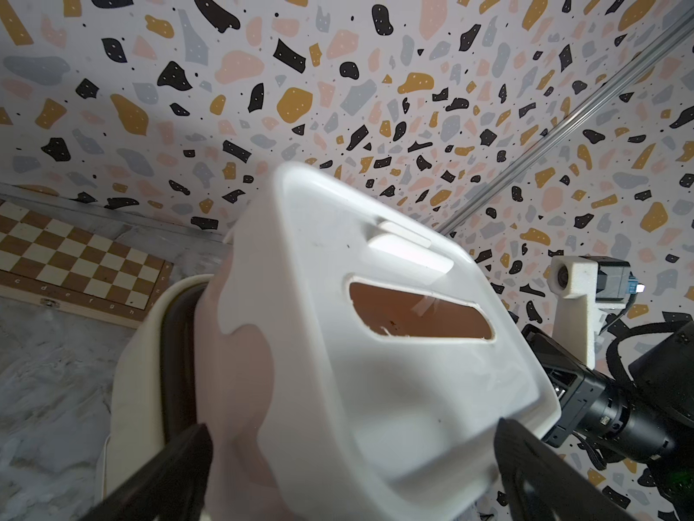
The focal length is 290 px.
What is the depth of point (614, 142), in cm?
70.1
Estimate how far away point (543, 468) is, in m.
0.071
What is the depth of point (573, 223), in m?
0.743
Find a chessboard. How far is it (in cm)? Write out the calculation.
Pixel: (14, 254)
Endpoints: (44, 306), (64, 222)
Apparent span = √((64 - 44)² + (306 - 222)²) = 86 px
True span ≈ 12.6 cm
Distance from the camera = focal length × true span / apparent span = 290 × 12.6 / 86 = 42.5 cm
